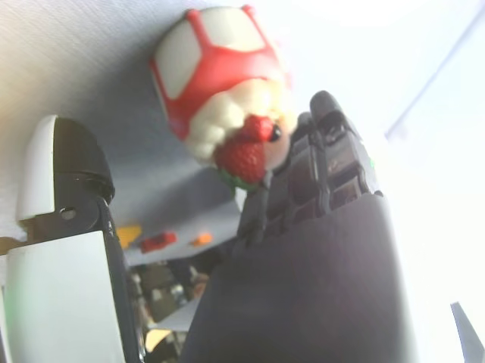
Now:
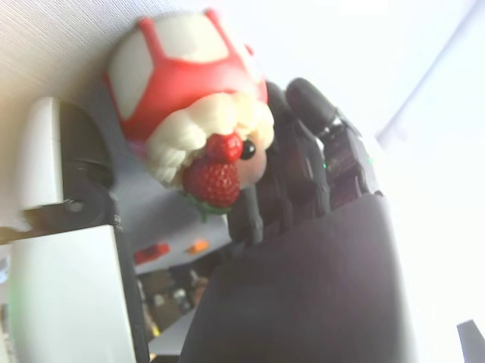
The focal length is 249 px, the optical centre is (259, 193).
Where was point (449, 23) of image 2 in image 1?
[457, 26]
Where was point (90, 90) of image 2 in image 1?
[135, 73]
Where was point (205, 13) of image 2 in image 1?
[243, 9]
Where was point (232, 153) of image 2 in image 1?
[263, 133]
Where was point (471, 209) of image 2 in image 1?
[472, 207]
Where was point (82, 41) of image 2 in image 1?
[138, 28]
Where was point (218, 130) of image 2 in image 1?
[254, 111]
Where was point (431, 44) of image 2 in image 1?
[439, 45]
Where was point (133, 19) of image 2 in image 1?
[182, 10]
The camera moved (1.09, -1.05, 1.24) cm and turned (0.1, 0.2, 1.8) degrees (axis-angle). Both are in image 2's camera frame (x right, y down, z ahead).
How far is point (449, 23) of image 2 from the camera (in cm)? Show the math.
In image 1: (457, 26)
Lens distortion: too large to triangulate
Estimated depth ≈ 19.8 cm
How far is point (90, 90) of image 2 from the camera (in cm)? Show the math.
In image 1: (135, 73)
Lens distortion: small
With the camera's turn undone = (135, 73) rotated by (-0.1, -0.2, -1.8) degrees = (130, 77)
Shift in x = 130 - 90 = 40 px
Pixels from centre = 130 - 259 = -129 px
Depth = (focal length * move right - pixels from centre * move ahead) / shift = (249 * 1.09 - (-129) * 1.24) / 40 = (271.41 - (-159.96)) / 40 = 431.37 / 40 = 10.8 cm
